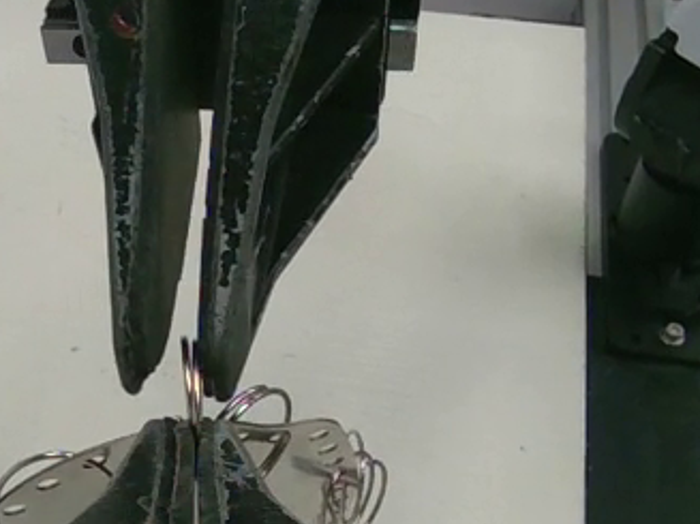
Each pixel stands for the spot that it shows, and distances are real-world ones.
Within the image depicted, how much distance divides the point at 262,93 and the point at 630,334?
465 mm

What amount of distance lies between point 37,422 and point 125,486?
430mm

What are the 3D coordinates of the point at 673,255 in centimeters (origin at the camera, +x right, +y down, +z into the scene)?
(18.9, -0.3, 59.0)

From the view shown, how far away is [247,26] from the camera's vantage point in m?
0.14

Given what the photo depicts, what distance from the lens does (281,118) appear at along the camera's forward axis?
0.16 metres

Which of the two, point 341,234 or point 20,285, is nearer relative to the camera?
point 20,285

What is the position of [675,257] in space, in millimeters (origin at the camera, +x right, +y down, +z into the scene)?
(190, -1, 589)

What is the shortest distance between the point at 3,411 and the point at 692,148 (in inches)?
15.92

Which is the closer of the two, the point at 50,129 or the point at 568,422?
the point at 568,422

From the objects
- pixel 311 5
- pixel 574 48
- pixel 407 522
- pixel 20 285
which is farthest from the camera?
pixel 574 48

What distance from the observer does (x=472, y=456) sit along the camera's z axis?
511mm

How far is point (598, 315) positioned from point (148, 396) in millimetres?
273

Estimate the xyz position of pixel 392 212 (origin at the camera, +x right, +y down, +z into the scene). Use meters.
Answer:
(0.026, -0.032, 0.636)

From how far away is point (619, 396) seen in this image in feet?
1.79

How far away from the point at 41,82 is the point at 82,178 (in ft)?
0.41

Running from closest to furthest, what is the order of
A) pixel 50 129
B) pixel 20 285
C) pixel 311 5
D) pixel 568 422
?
pixel 311 5 → pixel 568 422 → pixel 20 285 → pixel 50 129

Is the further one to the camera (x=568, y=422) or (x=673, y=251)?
(x=673, y=251)

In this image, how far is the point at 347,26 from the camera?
172 mm

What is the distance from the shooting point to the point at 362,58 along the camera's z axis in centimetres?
18.0

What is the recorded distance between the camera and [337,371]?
54.4 centimetres

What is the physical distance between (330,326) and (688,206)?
0.700 ft

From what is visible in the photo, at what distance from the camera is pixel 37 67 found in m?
0.73

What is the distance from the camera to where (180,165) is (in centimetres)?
16.0
